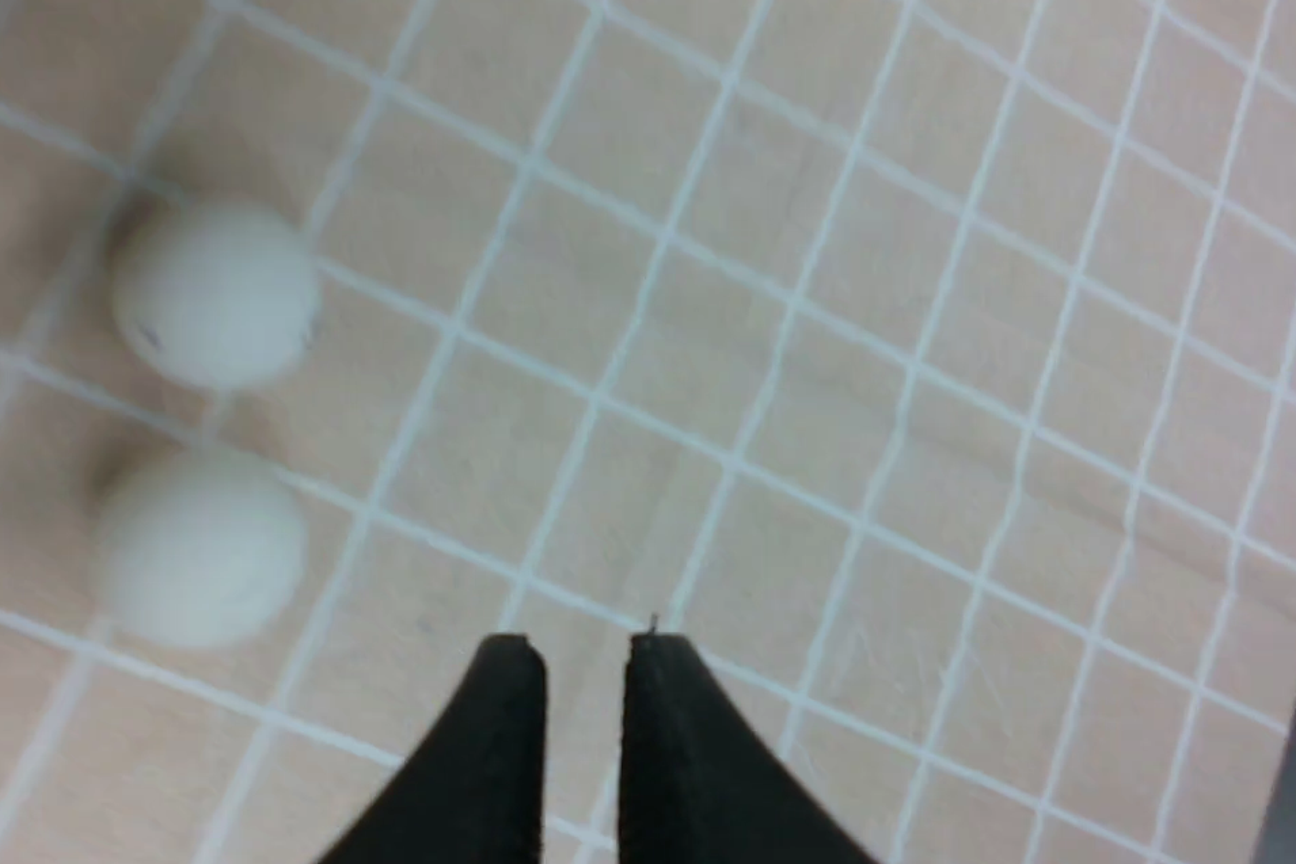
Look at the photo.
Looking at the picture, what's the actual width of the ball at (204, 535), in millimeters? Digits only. 35
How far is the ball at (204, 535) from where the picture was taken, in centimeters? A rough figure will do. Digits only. 21
